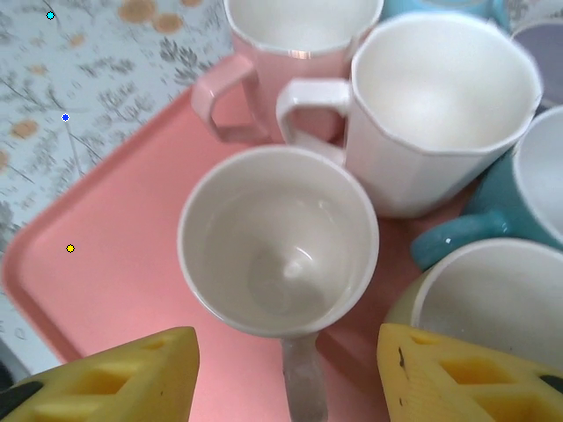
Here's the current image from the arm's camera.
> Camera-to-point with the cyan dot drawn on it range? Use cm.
About 34.7cm.
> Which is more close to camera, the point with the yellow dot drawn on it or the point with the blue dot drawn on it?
The point with the yellow dot drawn on it.
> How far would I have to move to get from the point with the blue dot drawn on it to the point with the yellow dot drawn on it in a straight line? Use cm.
About 12.6cm.
